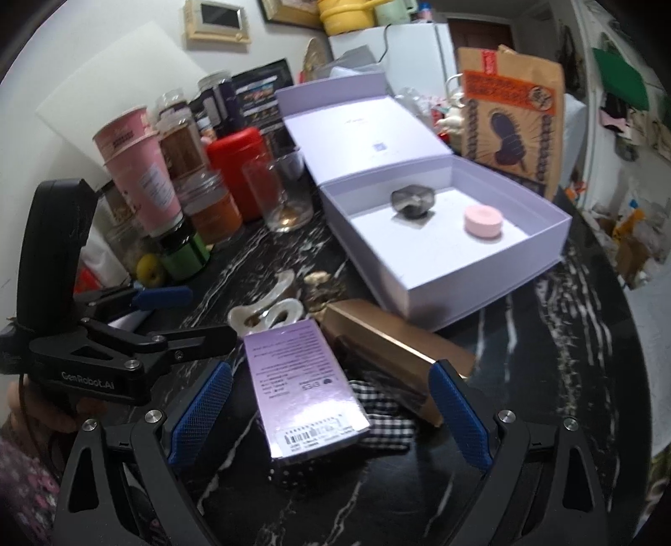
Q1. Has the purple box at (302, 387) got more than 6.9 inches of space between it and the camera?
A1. no

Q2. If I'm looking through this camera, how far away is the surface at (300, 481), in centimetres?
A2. The surface at (300, 481) sits about 12.6 centimetres away.

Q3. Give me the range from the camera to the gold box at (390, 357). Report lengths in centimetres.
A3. It's about 13.8 centimetres away.

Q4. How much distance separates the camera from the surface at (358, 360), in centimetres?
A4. It's 15.5 centimetres away.

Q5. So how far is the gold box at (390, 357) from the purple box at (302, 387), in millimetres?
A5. About 51 millimetres apart.

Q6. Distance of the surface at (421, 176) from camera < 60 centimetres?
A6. yes

